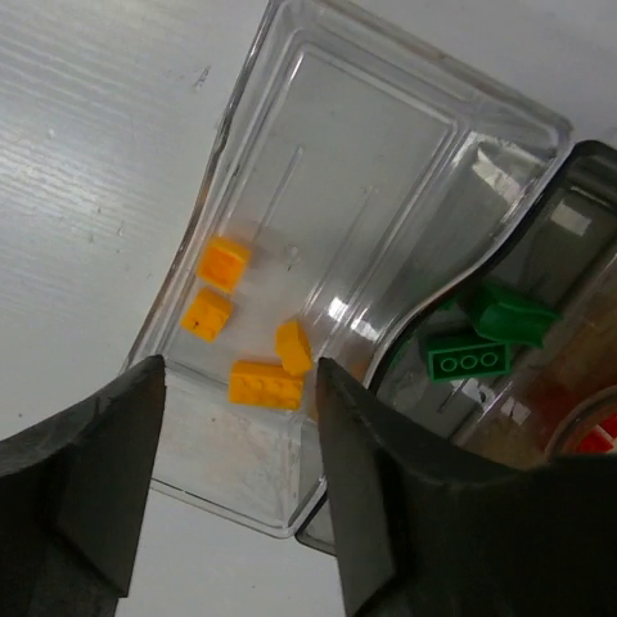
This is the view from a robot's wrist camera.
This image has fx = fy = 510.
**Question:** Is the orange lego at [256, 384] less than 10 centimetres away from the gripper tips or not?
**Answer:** Yes.

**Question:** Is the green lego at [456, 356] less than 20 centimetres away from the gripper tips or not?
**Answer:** Yes.

